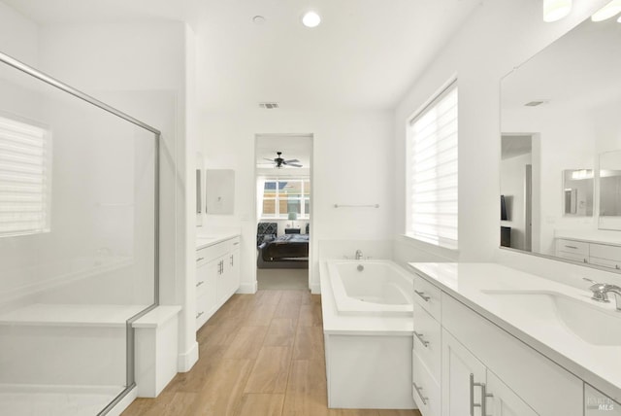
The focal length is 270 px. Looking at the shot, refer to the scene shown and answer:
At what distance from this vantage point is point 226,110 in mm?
3512

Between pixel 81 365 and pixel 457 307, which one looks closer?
pixel 457 307

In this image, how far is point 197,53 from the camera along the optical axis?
2.29 metres

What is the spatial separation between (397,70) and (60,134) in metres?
2.60

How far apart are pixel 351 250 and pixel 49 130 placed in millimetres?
3080

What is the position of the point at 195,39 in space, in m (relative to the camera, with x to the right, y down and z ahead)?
(-0.90, -1.32, 2.08)

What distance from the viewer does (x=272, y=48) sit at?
7.23ft

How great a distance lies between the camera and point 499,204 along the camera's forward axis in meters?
1.58

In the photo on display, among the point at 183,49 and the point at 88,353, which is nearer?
the point at 88,353

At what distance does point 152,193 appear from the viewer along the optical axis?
1.85 m

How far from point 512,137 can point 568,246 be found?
0.62 metres

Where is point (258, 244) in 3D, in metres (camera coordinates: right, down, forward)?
(-1.18, 0.83, 6.05)

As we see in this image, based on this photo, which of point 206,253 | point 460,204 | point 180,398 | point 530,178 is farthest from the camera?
point 206,253

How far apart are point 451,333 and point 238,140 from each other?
10.9 feet

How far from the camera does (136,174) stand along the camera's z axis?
1.77 m

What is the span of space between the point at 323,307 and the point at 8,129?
190 centimetres

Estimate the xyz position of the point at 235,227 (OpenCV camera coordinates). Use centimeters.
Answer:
(-103, 27, 363)

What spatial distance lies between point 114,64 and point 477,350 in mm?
2674

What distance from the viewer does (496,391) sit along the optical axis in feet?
2.62

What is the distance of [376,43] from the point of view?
83.4 inches

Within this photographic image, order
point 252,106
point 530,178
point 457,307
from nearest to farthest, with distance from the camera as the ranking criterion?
point 457,307
point 530,178
point 252,106

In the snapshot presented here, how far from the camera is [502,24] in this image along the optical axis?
60.1 inches

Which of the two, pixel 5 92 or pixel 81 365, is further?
pixel 81 365
